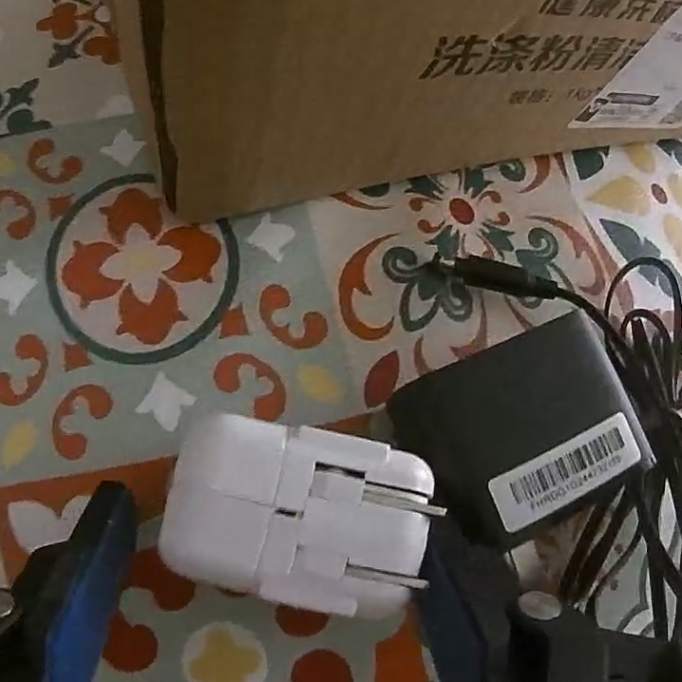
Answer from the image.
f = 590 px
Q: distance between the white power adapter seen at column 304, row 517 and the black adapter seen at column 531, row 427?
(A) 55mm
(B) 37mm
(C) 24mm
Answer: (A)
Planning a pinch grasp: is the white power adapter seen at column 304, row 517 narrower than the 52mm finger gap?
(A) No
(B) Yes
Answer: (B)
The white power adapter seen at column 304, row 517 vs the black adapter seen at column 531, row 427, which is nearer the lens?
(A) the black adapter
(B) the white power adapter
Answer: (B)
